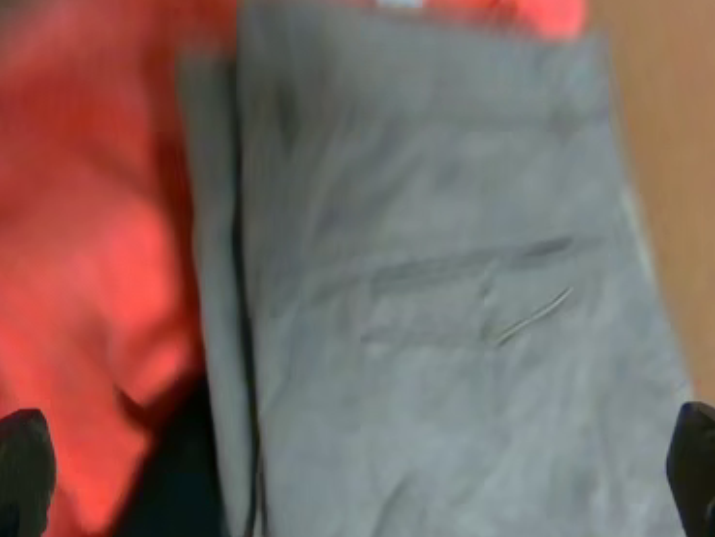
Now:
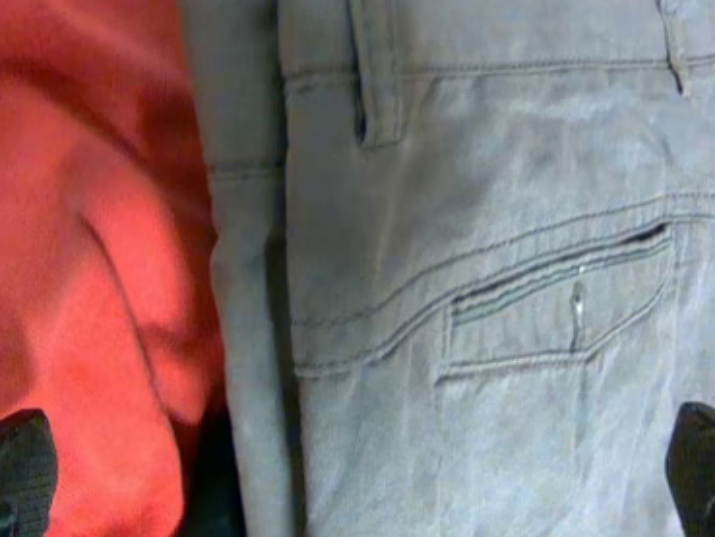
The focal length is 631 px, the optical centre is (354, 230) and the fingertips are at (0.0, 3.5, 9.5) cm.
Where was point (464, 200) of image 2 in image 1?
[376, 205]
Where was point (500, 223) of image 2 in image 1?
[410, 225]
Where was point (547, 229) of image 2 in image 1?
[452, 235]
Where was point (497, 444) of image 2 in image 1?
[419, 401]
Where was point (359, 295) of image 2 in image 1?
[292, 258]
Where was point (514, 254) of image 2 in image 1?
[423, 250]
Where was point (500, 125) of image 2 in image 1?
[405, 156]
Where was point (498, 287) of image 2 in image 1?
[411, 274]
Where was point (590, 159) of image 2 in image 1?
[487, 187]
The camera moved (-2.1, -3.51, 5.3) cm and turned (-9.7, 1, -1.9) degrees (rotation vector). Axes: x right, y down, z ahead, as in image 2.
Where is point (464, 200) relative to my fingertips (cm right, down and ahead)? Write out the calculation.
Match in image 1: (376, 205)
Lens distortion: small
With the camera's turn undone = (376, 205) rotated by (9.7, -1, 1.9) degrees = (368, 97)
Disparity in y = 97 - 200 = -103 px
Pixels from centre = 97 - 230 = -133 px
Depth = (focal length × move down - pixels from centre × move ahead) / disparity = (631 × (-3.51) - (-133) × 5.3) / (-103) = (-2214.81 - (-704.9)) / (-103) = -1509.91 / (-103) = 14.7 cm
Right of the camera = (x - centre x) × depth / focal length = (464 - 354) × 14.7 / 631 = 2.6 cm
Down from the camera = (y - centre y) × depth / focal length = (200 - 230) × 14.7 / 631 = -0.7 cm
Offset = (right, down, depth) - fingertips = (2.6, -0.7, 14.7) - (0.0, 3.5, 9.5) = (2.6, -4.2, 5.2) cm
Would closing now pinch that exact spot? no
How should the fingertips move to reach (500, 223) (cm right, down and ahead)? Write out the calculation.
Match in image 1: (410, 225)
Lens distortion: small
With the camera's turn undone = (410, 225) rotated by (9.7, -1, 1.9) degrees = (402, 119)
Disparity in y = 119 - 223 = -104 px
Pixels from centre = 119 - 230 = -111 px
Depth = (focal length × move down - pixels from centre × move ahead) / disparity = (631 × (-3.51) - (-111) × 5.3) / (-104) = (-2214.81 - (-588.3)) / (-104) = -1626.51 / (-104) = 15.6 cm
Right of the camera = (x - centre x) × depth / focal length = (500 - 354) × 15.6 / 631 = 3.6 cm
Down from the camera = (y - centre y) × depth / focal length = (223 - 230) × 15.6 / 631 = -0.2 cm
Offset = (right, down, depth) - fingertips = (3.6, -0.2, 15.6) - (0.0, 3.5, 9.5) = (3.6, -3.7, 6.1) cm
Would closing now pinch that exact spot? no
